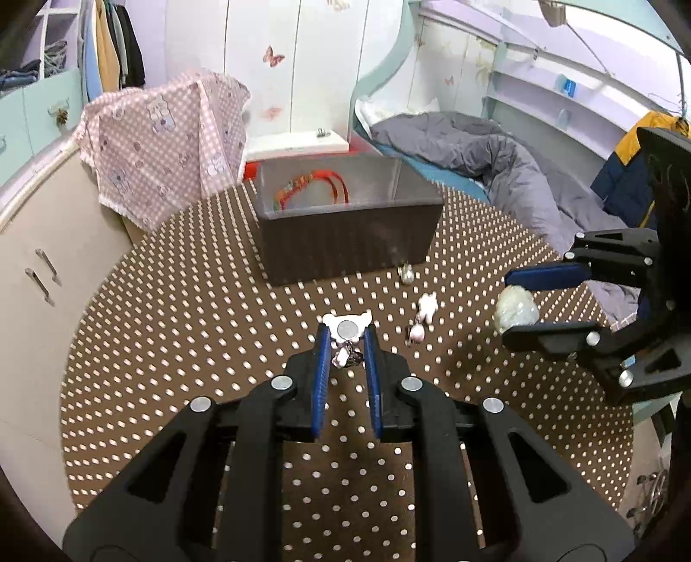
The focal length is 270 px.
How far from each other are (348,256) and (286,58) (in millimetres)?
1515

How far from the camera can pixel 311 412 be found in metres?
0.069

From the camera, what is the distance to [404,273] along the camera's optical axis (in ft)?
0.718

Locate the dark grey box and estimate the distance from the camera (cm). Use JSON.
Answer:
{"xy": [347, 225], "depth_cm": 18.4}

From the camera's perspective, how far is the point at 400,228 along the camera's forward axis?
0.654ft

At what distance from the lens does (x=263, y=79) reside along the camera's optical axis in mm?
1170

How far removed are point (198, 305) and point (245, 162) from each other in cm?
122.7

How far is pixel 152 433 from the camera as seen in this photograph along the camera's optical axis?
0.108m

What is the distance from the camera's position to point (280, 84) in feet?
4.028

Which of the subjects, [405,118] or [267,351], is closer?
[267,351]

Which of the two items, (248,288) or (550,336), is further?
(248,288)

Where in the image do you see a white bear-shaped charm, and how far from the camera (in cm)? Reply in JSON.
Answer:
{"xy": [347, 328], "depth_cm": 12.5}

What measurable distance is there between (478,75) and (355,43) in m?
1.007

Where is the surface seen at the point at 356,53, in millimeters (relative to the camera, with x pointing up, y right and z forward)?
(1266, 57, 1211)

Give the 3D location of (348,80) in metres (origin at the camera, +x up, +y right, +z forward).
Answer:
(1.131, 0.008, 1.329)

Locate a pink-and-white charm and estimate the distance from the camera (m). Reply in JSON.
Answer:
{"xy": [423, 315], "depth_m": 0.190}

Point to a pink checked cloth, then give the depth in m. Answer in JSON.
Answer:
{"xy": [169, 143], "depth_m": 0.650}

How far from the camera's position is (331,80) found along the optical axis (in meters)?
1.302

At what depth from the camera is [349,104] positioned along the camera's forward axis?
1.449m

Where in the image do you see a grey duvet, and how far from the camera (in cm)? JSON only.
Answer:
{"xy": [488, 159], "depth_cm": 97.5}

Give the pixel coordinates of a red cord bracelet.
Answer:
(319, 184)

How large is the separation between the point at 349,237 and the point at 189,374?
5.86 inches

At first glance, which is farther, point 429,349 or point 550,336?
point 429,349
